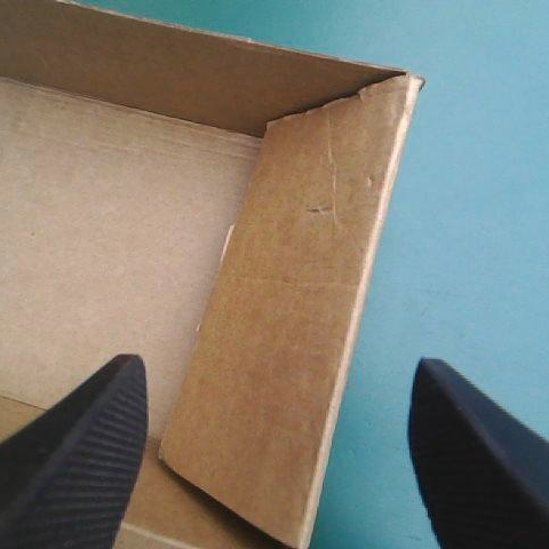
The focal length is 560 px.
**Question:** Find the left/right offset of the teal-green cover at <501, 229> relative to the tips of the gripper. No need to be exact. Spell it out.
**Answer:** Right by one hundred twenty-five millimetres.

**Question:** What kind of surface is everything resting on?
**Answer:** A plain teal surface

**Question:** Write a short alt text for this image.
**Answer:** A robot gripper's dark fingers positioned over the side of an open cardboard box.

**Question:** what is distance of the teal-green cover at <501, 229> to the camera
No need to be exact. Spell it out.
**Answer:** Three hundred fifteen millimetres.

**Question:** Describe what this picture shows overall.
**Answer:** An open, empty-looking cardboard box sits on a plain teal surface, with only part of the box in view. Its brown side wall has some creases and scuffs. Two dark, blurry gripper fingers reach in from the lower left and lower right.

